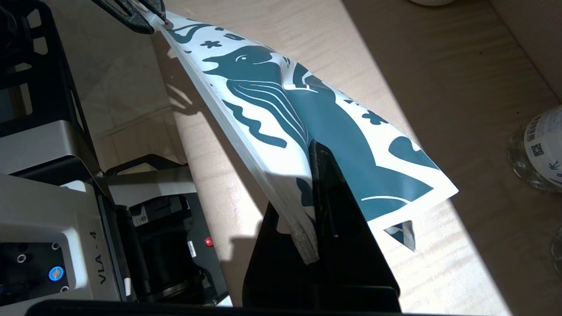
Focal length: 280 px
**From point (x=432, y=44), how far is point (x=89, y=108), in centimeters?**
roughly 123.1 centimeters

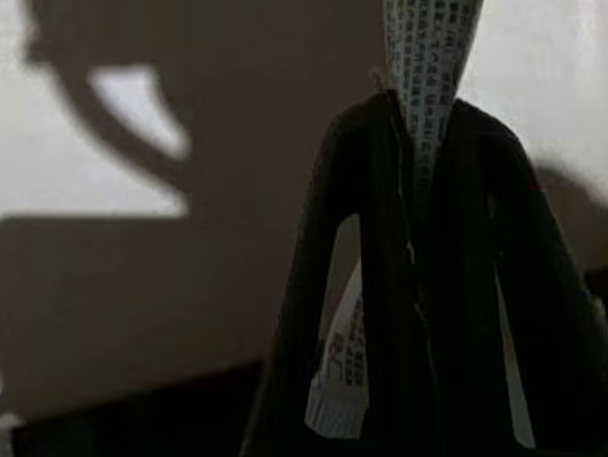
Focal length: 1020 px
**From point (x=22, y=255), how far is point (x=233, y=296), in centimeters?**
roughly 3.8 centimeters

